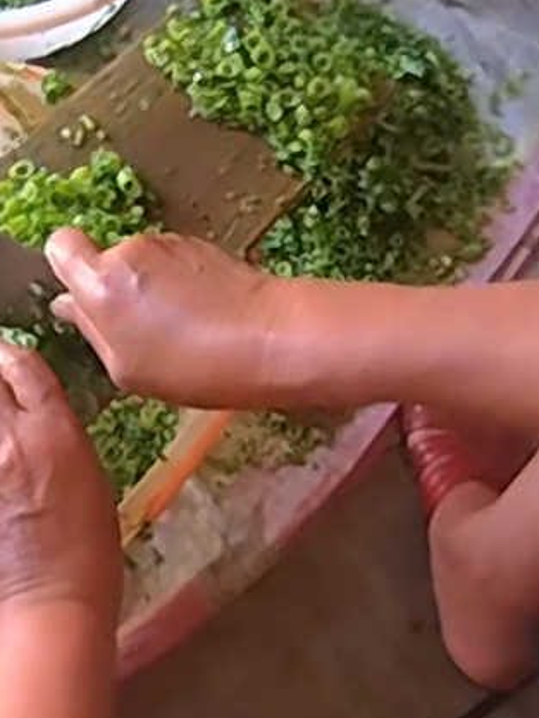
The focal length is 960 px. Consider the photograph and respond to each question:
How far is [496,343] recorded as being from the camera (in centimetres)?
37.9

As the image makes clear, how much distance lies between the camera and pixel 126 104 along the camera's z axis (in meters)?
0.565

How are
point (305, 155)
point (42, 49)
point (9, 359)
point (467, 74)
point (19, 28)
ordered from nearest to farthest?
1. point (9, 359)
2. point (305, 155)
3. point (19, 28)
4. point (42, 49)
5. point (467, 74)

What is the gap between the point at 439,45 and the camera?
0.900 meters

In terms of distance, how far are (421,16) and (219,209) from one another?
47.4cm

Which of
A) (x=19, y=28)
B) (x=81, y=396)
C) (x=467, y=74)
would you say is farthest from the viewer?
(x=467, y=74)

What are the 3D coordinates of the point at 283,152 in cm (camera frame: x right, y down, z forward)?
(0.8, -12.1, 56.0)

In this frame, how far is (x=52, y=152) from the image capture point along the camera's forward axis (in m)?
0.542

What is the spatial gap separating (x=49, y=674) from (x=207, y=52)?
363mm

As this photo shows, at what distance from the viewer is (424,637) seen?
2.444ft

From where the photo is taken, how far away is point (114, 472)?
0.718 meters

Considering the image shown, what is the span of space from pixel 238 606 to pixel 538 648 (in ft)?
0.671

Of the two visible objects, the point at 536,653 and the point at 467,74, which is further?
the point at 467,74

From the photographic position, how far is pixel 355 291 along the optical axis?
40.6 centimetres

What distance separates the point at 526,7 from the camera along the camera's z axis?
943mm

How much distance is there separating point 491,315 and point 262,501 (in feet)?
1.253

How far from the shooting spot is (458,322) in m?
0.385

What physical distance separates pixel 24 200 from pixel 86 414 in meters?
0.124

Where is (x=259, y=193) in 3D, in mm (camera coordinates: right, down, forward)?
(-6, -96, 555)

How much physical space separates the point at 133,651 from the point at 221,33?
0.411 m

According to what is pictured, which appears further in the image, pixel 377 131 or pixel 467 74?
pixel 467 74

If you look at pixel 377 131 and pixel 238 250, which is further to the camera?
pixel 377 131

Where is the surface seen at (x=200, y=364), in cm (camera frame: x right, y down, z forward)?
(-3.0, 0.2, 40.9)
